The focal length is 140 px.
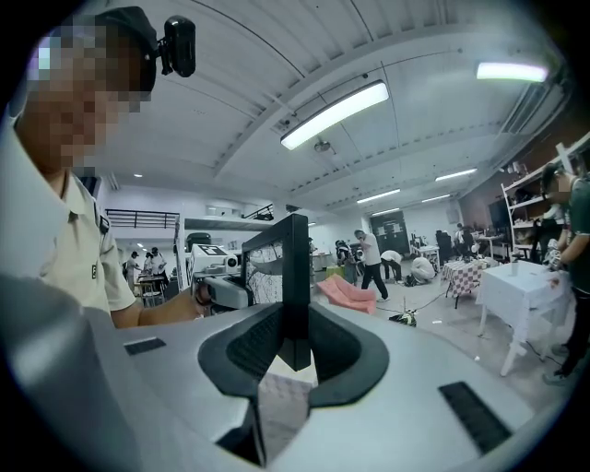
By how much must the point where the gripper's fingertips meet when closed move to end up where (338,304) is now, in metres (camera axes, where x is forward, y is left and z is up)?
(1.513, -0.544, -0.841)

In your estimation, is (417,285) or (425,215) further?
(425,215)

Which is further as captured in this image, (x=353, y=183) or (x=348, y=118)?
(x=353, y=183)

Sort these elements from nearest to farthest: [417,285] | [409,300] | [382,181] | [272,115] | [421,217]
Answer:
1. [272,115]
2. [409,300]
3. [417,285]
4. [382,181]
5. [421,217]

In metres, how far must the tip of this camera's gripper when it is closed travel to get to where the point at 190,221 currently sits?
1.912

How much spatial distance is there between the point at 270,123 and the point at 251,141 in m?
0.367

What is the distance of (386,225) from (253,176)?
5.146 meters

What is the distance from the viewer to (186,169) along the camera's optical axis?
1799mm

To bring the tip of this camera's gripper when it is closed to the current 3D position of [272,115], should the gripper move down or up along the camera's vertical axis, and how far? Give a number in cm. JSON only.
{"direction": "up", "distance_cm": 130.4}

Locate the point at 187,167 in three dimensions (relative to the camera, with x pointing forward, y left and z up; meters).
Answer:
(1.800, 1.786, 1.104)

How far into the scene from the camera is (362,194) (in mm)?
4444

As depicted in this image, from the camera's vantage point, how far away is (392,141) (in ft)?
6.201

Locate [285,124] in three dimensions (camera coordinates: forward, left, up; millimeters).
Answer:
(1536, 147, 1436)

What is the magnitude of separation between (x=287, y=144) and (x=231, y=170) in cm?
141.0

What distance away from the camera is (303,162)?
2.479m

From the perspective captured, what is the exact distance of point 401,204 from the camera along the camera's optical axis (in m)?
4.497

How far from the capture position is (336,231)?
5426mm

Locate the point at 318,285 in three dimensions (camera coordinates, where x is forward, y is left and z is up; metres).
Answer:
(1.837, -0.302, -0.701)

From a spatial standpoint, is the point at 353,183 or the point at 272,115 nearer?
the point at 272,115

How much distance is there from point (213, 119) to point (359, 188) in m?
4.013

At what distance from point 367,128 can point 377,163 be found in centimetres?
87.8

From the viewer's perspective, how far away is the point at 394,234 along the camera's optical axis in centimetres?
483.5

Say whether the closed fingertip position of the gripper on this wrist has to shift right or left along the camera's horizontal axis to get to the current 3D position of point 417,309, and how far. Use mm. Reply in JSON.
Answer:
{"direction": "right", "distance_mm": 2151}

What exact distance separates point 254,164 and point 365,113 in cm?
194.7

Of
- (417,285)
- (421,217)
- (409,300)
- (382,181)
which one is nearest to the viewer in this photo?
(409,300)

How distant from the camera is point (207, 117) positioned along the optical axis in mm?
1175

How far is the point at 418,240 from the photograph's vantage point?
13.851 feet
